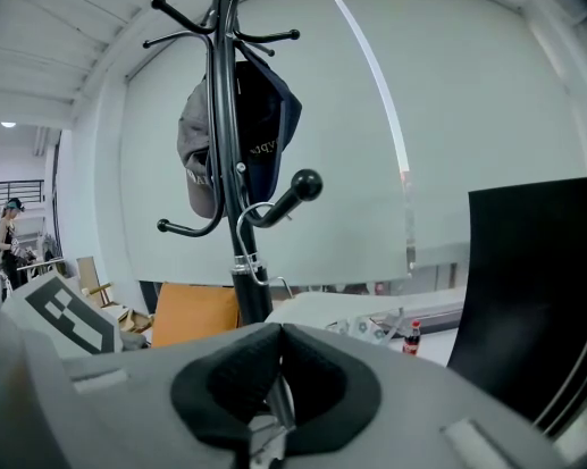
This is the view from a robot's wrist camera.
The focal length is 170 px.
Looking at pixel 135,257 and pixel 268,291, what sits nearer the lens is pixel 268,291.
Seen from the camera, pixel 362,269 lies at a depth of 627 mm.
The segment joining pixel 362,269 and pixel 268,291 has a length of 501 mm.
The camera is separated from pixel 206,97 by 234 mm.
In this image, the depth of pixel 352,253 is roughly 630 mm.
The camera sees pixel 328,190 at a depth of 621 mm.
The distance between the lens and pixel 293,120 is 228 mm.
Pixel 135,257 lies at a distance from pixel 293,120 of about 1408 mm.
